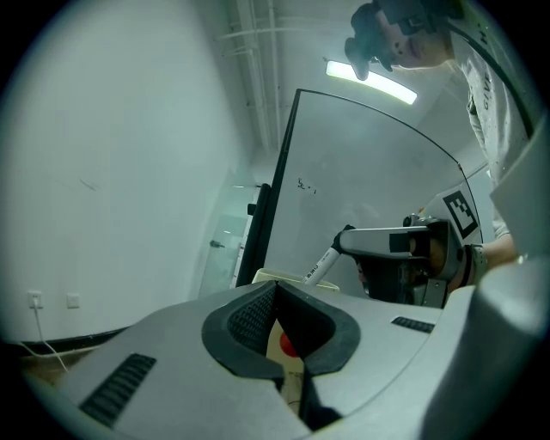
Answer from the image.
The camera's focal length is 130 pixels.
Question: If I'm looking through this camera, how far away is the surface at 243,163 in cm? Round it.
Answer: Around 250 centimeters

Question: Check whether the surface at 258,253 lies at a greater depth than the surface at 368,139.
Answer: No

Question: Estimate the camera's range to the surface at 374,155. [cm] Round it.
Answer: Around 33 centimeters

